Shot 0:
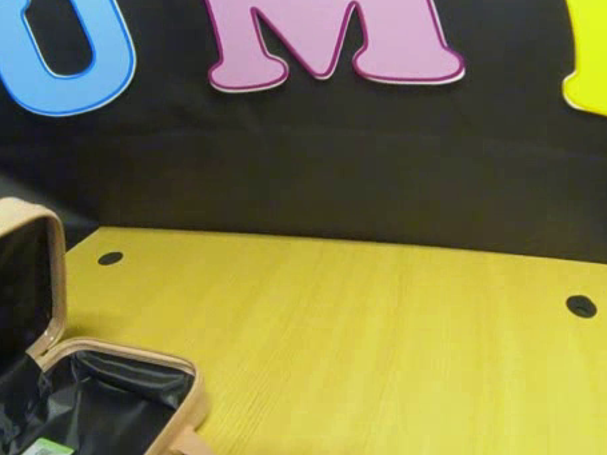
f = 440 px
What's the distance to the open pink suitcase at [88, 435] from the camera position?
373 mm

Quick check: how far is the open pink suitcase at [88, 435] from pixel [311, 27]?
656 mm

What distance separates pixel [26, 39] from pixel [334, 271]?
689 mm

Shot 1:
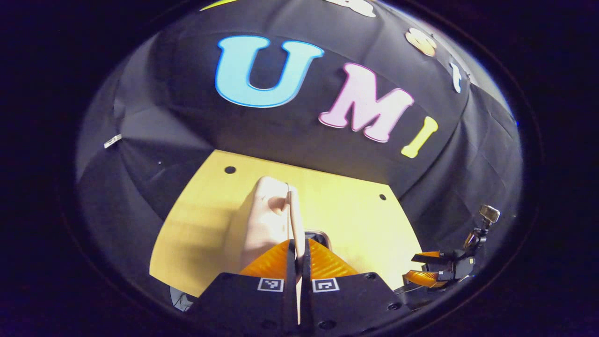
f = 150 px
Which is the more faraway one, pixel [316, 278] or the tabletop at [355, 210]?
the tabletop at [355, 210]

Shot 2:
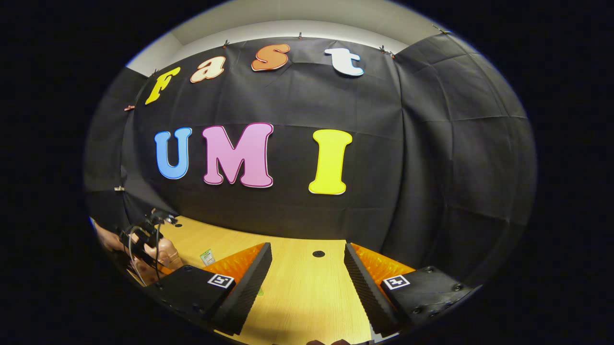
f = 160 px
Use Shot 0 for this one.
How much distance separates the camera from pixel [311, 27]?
542 mm

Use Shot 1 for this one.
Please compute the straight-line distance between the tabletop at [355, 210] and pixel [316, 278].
653 mm

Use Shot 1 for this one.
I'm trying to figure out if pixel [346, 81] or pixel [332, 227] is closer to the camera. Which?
pixel [346, 81]

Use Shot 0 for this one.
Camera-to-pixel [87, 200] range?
798 mm

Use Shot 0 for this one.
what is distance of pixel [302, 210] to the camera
742 mm

